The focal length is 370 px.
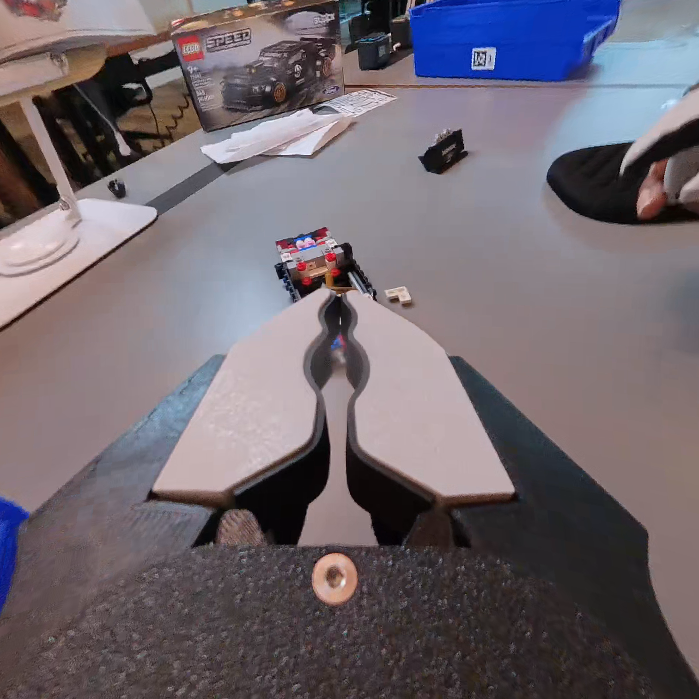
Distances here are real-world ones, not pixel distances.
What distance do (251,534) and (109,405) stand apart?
24.3 centimetres

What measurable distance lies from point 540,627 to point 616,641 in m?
0.011

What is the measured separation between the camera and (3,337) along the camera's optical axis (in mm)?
312

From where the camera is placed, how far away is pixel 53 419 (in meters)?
0.248

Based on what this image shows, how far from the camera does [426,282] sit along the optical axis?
0.294m

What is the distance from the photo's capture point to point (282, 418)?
3.07 inches

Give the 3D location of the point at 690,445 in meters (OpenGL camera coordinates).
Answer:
(0.167, -0.046, -0.191)

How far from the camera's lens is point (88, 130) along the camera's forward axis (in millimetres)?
1268

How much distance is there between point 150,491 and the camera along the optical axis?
64 mm

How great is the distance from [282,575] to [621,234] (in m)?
0.363

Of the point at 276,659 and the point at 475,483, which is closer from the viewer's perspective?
the point at 276,659

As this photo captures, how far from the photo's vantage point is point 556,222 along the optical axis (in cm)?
32.4

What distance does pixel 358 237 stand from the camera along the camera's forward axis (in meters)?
0.347

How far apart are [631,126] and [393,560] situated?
580 mm

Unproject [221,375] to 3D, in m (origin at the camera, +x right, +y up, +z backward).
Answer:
(-0.031, -0.006, -0.088)

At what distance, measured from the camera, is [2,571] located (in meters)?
0.151

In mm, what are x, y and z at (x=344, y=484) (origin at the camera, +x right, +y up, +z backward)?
(-3, -69, -199)

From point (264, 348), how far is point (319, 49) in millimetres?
700

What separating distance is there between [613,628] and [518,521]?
0.61 inches
